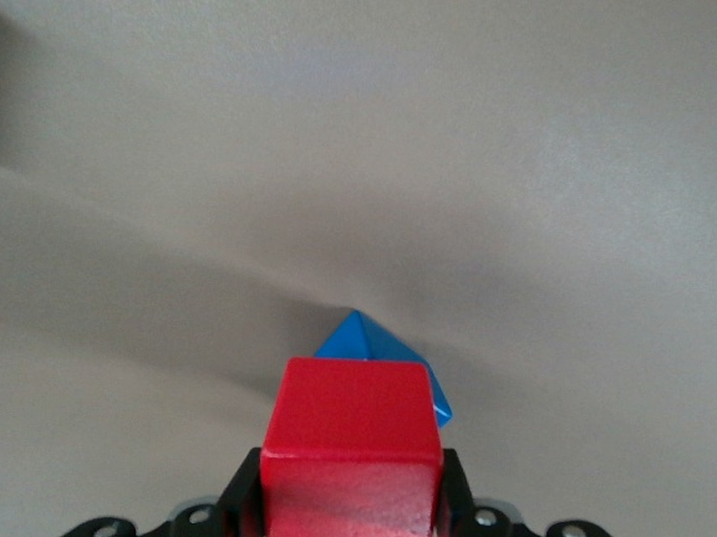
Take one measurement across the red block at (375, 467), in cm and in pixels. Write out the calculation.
Physical size: about 5.0 cm
Edge pixels: (260, 466), (442, 468)
Size in the image = sqrt((442 - 260)^2 + (468 - 466)^2) = 182 px
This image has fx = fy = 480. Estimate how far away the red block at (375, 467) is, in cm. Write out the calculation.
Distance = focal length * physical size / size in the image = 480 * 5.0 / 182 = 13.2 cm
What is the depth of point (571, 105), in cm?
21.2
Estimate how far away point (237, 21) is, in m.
0.181
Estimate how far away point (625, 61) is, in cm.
20.9
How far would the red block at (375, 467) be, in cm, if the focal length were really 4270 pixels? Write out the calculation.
Distance = focal length * physical size / size in the image = 4270 * 5.0 / 182 = 117.3 cm
